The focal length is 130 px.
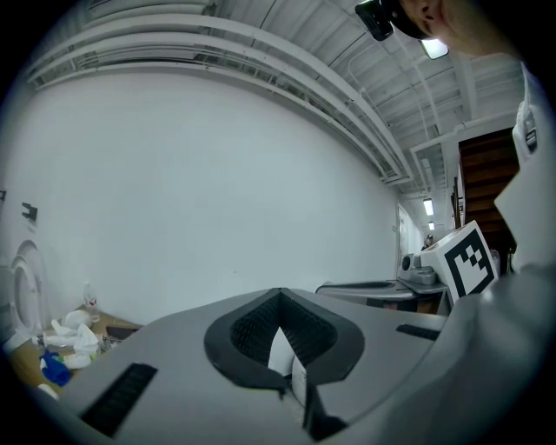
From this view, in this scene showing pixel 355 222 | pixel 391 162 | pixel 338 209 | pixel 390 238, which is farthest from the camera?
pixel 390 238

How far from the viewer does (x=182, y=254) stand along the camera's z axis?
23.69 inches

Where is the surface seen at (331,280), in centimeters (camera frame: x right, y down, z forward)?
(47.2, 51.8, 107.2)

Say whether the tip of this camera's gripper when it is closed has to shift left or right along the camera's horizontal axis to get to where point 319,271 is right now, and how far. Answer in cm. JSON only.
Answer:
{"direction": "right", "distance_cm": 32.7}

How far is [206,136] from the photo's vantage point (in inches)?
28.47

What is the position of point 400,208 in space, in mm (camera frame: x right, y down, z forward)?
(2810, -334, 2386)

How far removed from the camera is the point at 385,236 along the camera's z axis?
176.6 centimetres

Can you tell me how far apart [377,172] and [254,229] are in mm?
2424

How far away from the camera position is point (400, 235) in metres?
2.172

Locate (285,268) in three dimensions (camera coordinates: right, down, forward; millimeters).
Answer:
(47, 322, 875)

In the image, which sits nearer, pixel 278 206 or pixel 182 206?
pixel 182 206

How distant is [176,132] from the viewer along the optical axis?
2.071ft

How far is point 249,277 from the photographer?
756mm

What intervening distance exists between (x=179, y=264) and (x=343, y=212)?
4.643 ft

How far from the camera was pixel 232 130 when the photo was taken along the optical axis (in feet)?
2.663

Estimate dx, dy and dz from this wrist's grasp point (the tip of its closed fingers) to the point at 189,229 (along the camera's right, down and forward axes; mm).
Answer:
(-493, -13, 526)

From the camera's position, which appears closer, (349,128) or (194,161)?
(194,161)

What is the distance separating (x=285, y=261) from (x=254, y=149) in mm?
829

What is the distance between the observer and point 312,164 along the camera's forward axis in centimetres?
113.4

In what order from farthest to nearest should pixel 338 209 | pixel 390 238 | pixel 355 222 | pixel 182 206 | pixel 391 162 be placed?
pixel 390 238, pixel 391 162, pixel 355 222, pixel 338 209, pixel 182 206

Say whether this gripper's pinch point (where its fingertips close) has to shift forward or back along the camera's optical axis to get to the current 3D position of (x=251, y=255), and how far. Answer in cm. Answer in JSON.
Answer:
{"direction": "forward", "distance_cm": 66.9}

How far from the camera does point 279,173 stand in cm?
95.0

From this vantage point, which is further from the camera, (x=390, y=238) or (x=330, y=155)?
(x=390, y=238)

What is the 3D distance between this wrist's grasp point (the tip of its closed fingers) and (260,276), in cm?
74.7

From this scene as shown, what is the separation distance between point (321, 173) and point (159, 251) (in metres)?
1.375

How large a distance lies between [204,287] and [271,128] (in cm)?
126.6

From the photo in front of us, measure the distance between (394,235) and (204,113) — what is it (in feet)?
10.679
